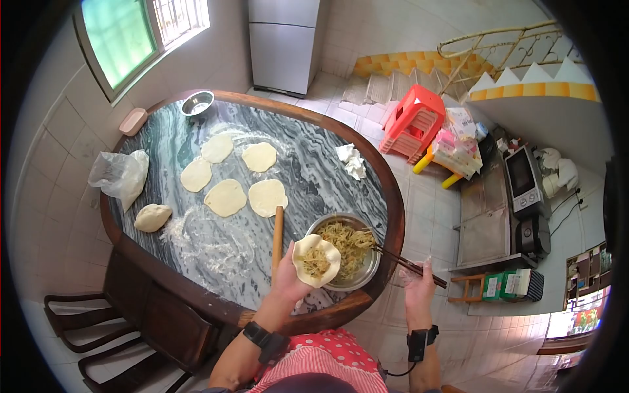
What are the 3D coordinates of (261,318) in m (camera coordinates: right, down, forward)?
(-0.100, 0.214, 0.338)

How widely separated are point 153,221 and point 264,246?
1.247 feet

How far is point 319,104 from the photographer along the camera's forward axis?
1922 mm

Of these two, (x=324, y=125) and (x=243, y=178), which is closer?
(x=243, y=178)

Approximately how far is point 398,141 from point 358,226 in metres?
1.345

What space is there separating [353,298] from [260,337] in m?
0.318

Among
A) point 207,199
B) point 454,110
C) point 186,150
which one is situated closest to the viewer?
point 207,199

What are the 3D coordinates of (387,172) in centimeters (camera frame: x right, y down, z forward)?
(27.8, -13.0, 71.1)

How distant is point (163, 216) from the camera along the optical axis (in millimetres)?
515

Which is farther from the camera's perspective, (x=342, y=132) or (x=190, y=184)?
(x=342, y=132)

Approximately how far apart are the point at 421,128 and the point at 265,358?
5.804 ft

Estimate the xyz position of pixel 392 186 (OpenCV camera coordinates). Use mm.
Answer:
(289, -76, 689)

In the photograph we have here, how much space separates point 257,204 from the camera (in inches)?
23.45

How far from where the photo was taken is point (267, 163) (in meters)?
0.647

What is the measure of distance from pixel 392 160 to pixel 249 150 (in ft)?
5.236

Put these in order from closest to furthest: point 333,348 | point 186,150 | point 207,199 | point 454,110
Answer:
1. point 333,348
2. point 207,199
3. point 186,150
4. point 454,110

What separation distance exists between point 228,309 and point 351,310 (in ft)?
1.150

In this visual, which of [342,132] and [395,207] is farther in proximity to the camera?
[342,132]

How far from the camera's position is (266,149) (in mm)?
669

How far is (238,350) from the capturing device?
0.919 ft

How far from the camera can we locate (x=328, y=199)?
639mm

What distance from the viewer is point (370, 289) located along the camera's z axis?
0.554 m

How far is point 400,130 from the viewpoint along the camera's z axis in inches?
58.29
